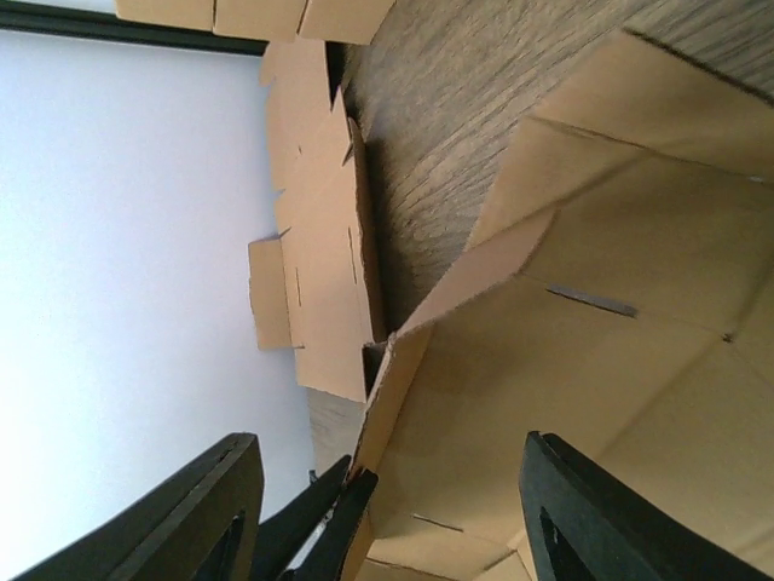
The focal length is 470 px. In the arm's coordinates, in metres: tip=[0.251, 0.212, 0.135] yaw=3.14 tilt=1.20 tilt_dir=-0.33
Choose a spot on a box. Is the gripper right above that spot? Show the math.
Box: at (600, 315)
Spot straight below the gripper: (765, 385)
Offset right in the picture ≈ -0.030 m
Offset up in the picture ≈ 0.018 m
Picture right, in the arm's axes = (cos(yaw), sin(yaw)) = (cos(3.14), sin(3.14)) = (-1.000, 0.002)
Picture up, in the arm's axes = (-sin(yaw), cos(yaw)) = (-0.002, -1.000)
Move = offset right · picture right + offset up · picture up = -0.030 · (-1.000, 0.002) + 0.018 · (-0.002, -1.000) = (0.030, -0.018) m
New position = tip + move = (0.251, 0.212) + (0.030, -0.018) = (0.281, 0.194) m
Distance to move = √(0.030² + (-0.018)²) = 0.035 m
Lined up (within 0.02 m)? 0.035 ≥ 0.02, so no
